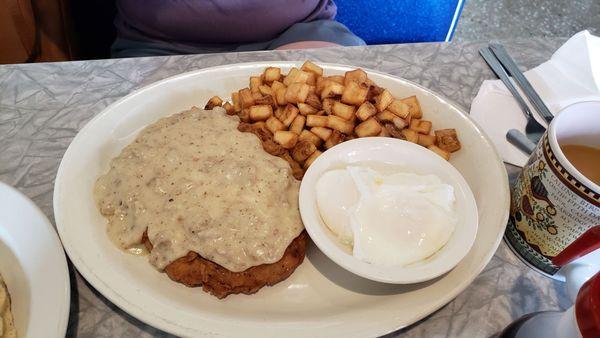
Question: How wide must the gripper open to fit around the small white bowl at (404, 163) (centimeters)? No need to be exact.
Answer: ~13 centimeters

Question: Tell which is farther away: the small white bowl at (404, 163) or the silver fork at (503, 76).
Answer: The silver fork

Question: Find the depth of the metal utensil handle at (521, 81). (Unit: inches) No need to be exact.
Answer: ~26 inches

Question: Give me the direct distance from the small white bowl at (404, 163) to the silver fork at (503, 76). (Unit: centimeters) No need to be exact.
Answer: ~18 centimeters

